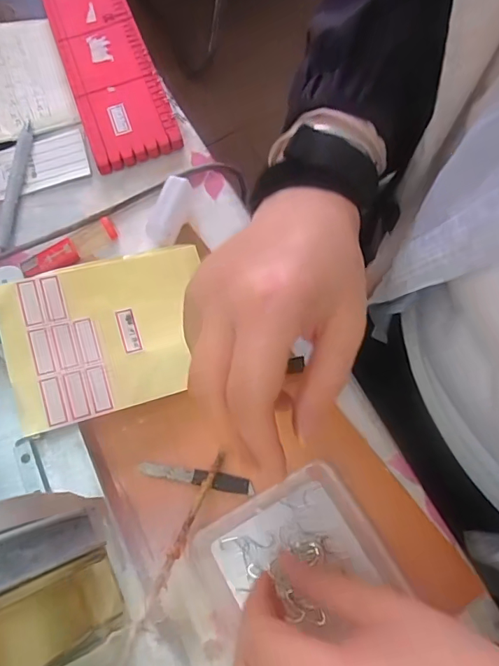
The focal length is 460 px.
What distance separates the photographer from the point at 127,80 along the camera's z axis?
415mm

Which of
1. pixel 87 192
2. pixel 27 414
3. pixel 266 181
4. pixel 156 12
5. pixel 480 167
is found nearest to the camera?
pixel 480 167

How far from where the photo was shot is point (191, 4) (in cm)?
127.5

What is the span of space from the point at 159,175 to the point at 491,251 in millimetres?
279

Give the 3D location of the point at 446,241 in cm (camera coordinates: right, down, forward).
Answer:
(9.6, -4.8, 24.0)

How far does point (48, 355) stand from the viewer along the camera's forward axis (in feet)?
0.99

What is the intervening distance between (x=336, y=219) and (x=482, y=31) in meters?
0.10

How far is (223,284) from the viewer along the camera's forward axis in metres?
0.21

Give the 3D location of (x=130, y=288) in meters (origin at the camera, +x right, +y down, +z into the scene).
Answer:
(-0.091, -0.035, 0.334)

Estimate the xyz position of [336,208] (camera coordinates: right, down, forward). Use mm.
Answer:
(42, -65, 237)

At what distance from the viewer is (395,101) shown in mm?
273

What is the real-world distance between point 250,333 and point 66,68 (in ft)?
1.28

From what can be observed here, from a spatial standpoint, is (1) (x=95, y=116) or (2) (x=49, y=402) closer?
(2) (x=49, y=402)

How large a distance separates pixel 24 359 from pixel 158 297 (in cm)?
10.4

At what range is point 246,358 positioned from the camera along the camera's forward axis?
19.5cm

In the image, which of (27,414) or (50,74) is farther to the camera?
(50,74)

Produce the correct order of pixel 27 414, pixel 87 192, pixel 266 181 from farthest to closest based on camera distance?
pixel 87 192 → pixel 27 414 → pixel 266 181

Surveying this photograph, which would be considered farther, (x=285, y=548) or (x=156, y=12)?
(x=156, y=12)

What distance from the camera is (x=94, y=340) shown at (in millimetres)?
316

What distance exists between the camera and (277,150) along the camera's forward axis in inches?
10.52

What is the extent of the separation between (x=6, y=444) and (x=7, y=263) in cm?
14.4

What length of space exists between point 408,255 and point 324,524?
0.18 m

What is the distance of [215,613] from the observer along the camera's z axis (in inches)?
11.75
